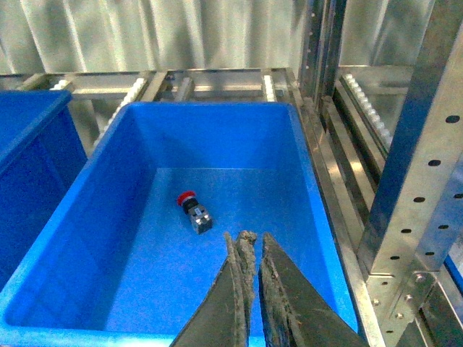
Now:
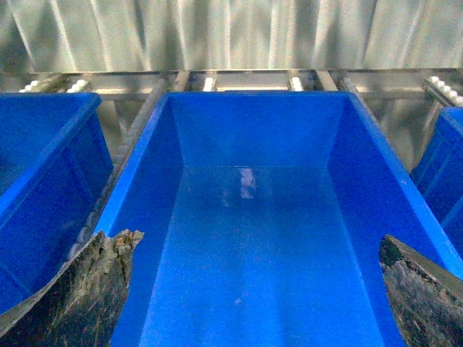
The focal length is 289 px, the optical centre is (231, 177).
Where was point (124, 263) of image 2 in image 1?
on the gripper
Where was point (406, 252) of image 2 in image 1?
on the gripper
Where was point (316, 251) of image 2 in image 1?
hidden
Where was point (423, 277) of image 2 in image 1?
on the gripper
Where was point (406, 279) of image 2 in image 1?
on the gripper
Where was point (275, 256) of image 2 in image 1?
hidden
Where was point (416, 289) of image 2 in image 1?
on the gripper
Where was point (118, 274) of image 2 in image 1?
on the gripper
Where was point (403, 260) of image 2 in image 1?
on the gripper
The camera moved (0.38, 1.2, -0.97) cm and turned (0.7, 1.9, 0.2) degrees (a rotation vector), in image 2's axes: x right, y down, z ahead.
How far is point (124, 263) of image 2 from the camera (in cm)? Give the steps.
In image 1: it moves with the camera, so can't triangulate
Depth ≈ 9.3 cm
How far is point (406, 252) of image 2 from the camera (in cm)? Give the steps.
In image 1: it moves with the camera, so can't triangulate
Depth ≈ 8.6 cm
